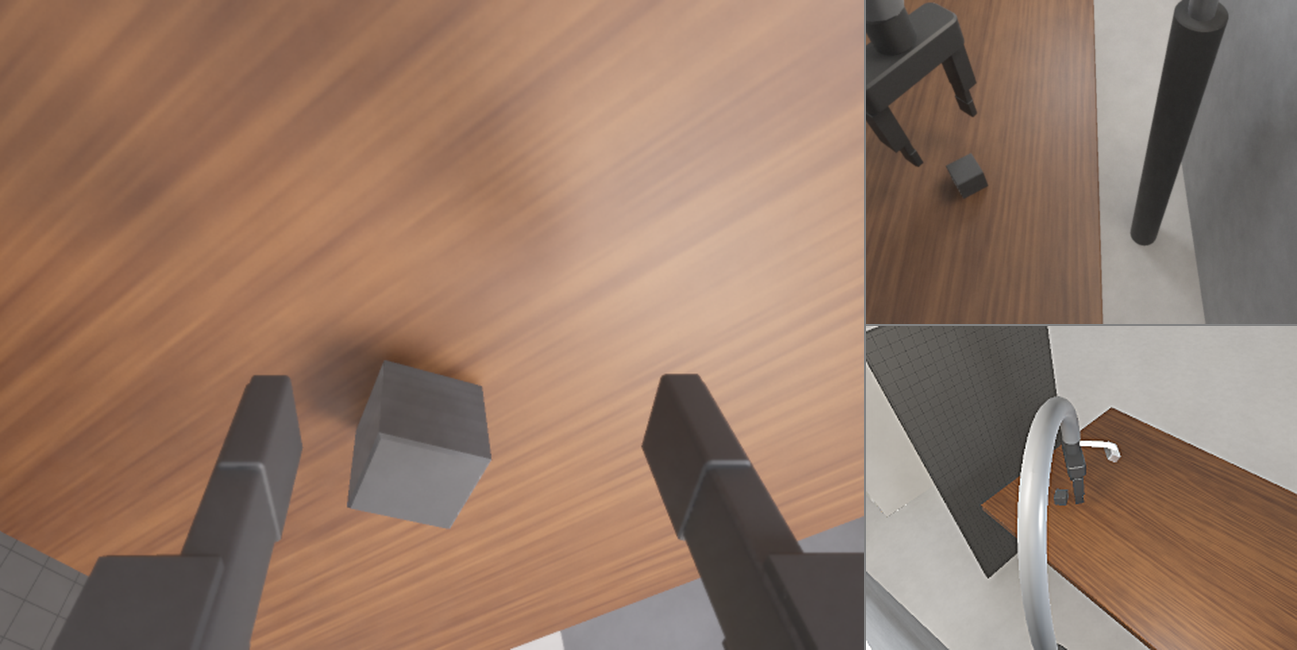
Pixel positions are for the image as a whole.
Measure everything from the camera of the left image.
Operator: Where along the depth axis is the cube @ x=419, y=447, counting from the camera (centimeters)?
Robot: 17.5
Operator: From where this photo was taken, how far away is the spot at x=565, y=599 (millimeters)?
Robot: 289
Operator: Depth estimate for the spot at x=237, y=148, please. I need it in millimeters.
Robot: 159
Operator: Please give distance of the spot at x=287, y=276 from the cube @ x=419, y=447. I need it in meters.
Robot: 0.065
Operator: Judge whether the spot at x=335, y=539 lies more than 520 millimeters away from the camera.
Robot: no
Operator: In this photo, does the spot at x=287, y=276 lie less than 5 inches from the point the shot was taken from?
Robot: no
